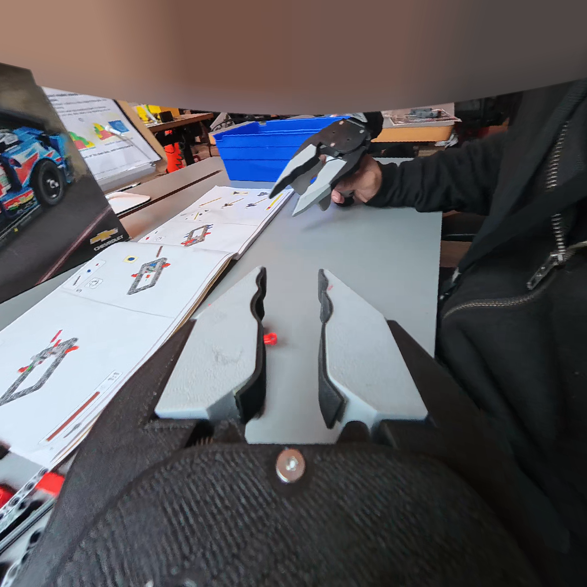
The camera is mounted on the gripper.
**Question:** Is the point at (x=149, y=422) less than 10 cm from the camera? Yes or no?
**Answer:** yes

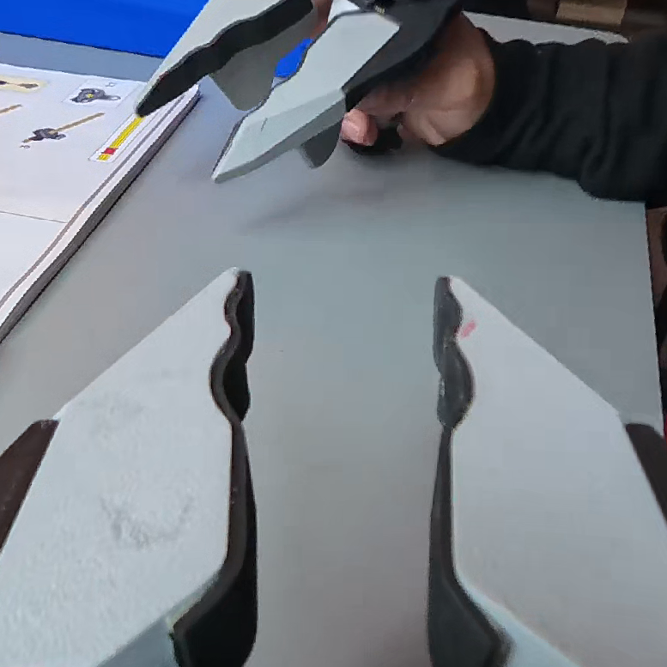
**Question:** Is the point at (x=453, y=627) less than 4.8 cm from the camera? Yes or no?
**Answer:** no

